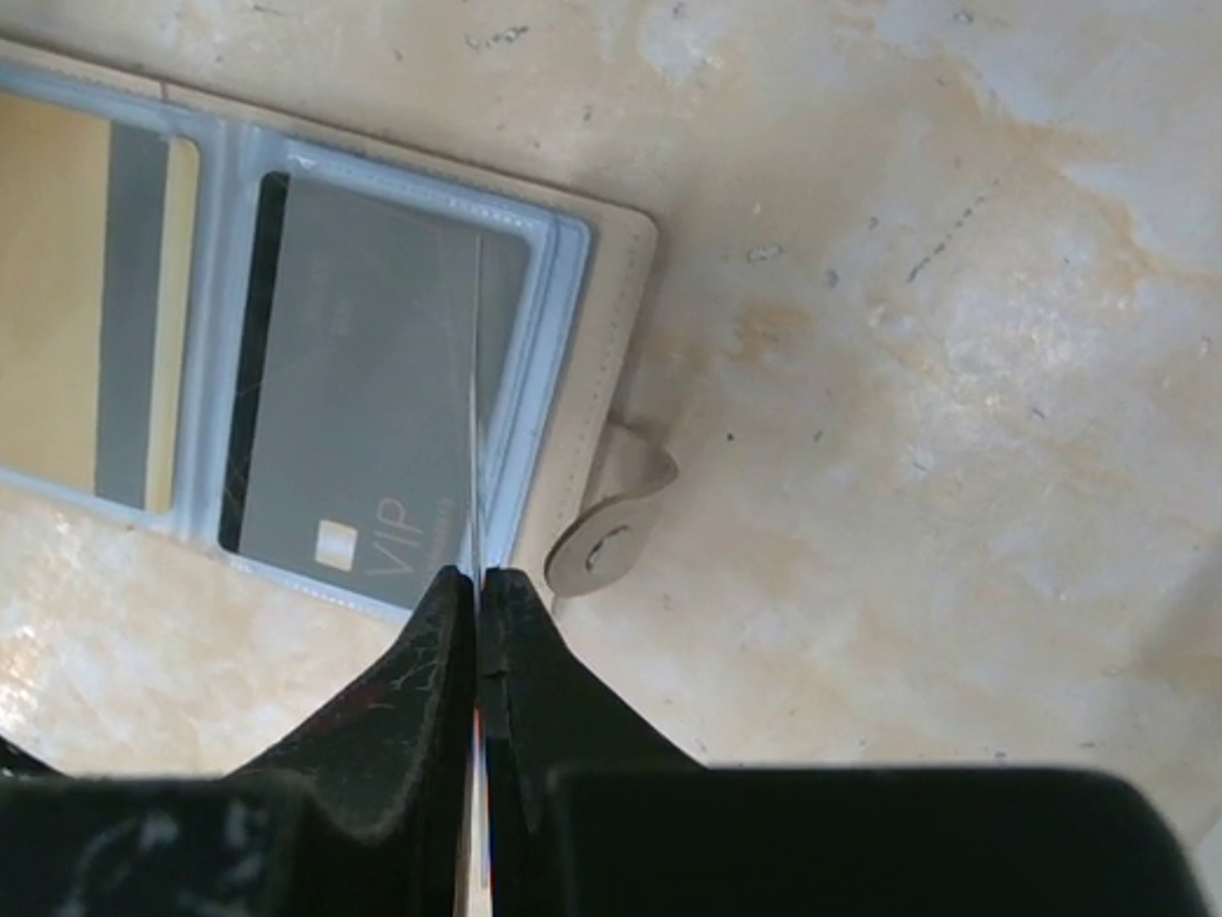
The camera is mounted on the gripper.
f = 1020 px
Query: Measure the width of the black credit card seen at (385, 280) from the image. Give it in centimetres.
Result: 5.5 centimetres
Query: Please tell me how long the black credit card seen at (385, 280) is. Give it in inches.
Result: 3.3 inches
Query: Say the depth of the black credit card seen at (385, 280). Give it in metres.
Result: 0.200 metres
